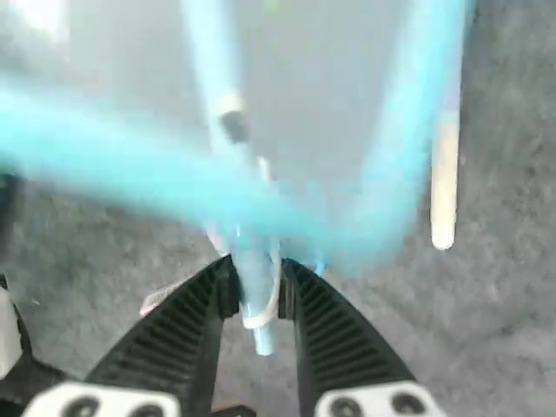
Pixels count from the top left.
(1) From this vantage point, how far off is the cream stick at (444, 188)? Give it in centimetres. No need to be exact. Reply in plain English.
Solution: About 20 centimeters from the camera.
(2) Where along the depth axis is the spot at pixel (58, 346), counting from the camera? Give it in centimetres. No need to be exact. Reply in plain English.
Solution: 25 centimeters.
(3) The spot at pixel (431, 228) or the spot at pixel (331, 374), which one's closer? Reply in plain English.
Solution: The spot at pixel (331, 374) is nearer.
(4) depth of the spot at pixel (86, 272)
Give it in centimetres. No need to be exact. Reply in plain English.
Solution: Looks like 23 centimeters.
